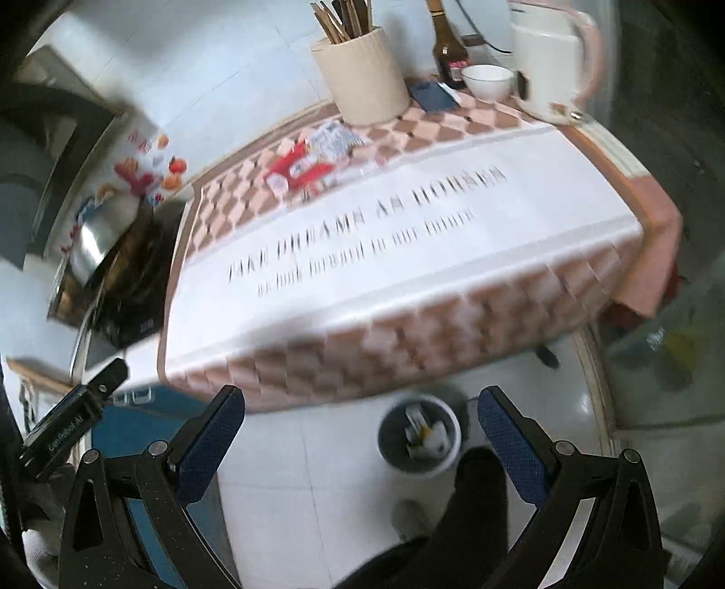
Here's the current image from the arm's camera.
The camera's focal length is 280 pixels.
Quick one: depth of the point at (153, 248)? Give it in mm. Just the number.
528

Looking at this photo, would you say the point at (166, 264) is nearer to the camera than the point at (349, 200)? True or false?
False

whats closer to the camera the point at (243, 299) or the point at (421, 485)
point at (243, 299)

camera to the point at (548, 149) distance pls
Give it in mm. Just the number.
315

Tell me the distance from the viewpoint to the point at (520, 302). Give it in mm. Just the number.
331

